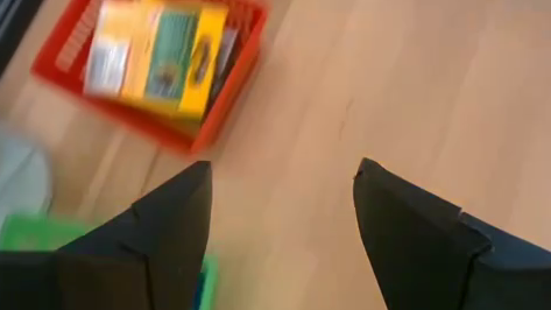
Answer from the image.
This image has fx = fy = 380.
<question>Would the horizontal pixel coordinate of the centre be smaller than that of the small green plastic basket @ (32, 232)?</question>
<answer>no</answer>
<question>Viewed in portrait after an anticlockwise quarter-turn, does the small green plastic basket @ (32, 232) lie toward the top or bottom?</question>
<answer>bottom</answer>
